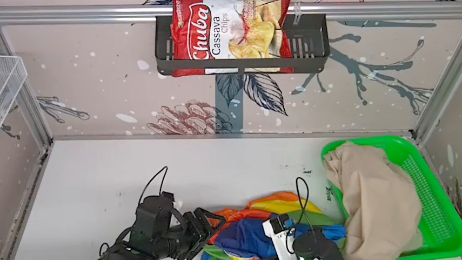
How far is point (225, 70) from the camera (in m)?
0.928
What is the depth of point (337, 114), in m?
1.252
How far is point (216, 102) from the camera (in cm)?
122.2
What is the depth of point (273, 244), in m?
0.744
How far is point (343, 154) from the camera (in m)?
0.969
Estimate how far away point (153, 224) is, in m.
0.693
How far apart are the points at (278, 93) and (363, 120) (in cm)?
29.8
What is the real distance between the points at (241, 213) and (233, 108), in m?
0.417
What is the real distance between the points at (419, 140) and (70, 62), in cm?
111.3
